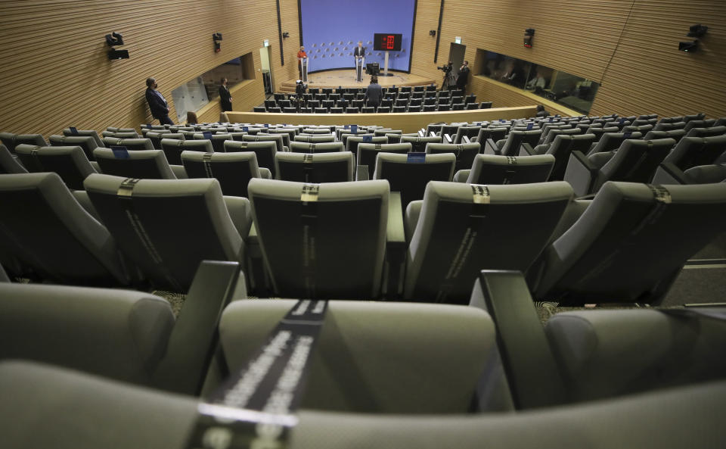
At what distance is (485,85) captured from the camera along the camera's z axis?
1283cm

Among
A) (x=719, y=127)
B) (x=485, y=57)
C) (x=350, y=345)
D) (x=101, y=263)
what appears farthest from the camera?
(x=485, y=57)

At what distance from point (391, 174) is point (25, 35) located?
6.04 m

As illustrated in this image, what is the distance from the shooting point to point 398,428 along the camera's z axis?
33 centimetres

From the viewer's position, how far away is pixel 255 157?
220 centimetres

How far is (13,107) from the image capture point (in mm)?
4387

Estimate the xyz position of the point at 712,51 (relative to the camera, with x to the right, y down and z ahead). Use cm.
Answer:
(698, -344, 617)

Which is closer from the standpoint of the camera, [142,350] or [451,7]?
[142,350]

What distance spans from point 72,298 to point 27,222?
1109 mm

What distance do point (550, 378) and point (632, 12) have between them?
10.9 metres

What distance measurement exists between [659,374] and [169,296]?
1.92 meters

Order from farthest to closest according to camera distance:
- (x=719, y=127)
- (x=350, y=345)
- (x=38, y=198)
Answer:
(x=719, y=127) → (x=38, y=198) → (x=350, y=345)

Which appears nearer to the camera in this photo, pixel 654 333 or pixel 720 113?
pixel 654 333

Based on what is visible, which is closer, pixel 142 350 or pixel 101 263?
pixel 142 350

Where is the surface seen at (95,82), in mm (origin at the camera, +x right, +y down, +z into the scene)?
(-4923, -2618, 5691)

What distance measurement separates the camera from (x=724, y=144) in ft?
10.7

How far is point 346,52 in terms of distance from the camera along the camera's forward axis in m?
17.7

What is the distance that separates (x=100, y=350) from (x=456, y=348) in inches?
28.1

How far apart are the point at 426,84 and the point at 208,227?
1653cm

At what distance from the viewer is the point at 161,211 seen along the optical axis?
3.94 feet

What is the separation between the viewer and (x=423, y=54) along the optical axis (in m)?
16.3

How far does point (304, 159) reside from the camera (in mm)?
2164

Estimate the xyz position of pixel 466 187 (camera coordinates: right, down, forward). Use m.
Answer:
(0.38, -0.13, 1.12)
